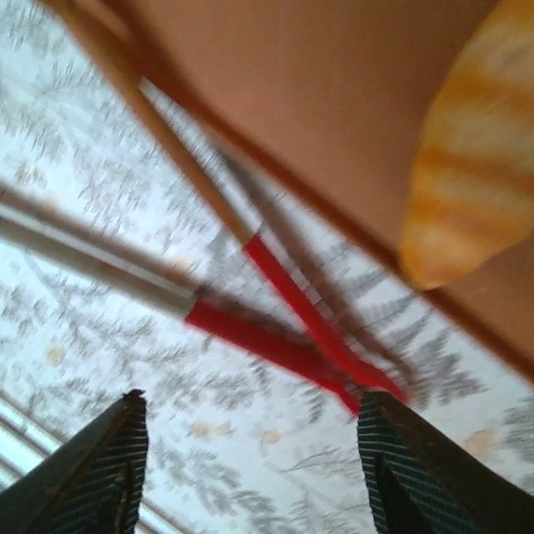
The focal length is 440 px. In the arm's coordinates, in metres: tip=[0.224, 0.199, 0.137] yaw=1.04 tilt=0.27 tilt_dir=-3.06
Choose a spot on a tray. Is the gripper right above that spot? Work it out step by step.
Tray: at (333, 84)
Going straight down, the gripper lands at: (291, 270)
Offset right in the image ≈ 0.019 m
Offset up in the image ≈ 0.084 m
Image right, in the arm's axes = (cos(yaw), sin(yaw)) = (cos(1.04), sin(1.04)) = (0.506, 0.862)
Image up, in the arm's axes = (-sin(yaw), cos(yaw)) = (-0.862, 0.506)
Move = offset right * image right + offset up * image up = 0.019 * (0.506, 0.862) + 0.084 * (-0.862, 0.506) = (-0.063, 0.059) m
Goal = tip + move = (0.224, 0.199) + (-0.063, 0.059) = (0.161, 0.258) m
Length of the move = sqrt((-0.063)^2 + 0.059^2) = 0.086 m
Lined up (within 0.02 m)? 0.086 >= 0.02, so no
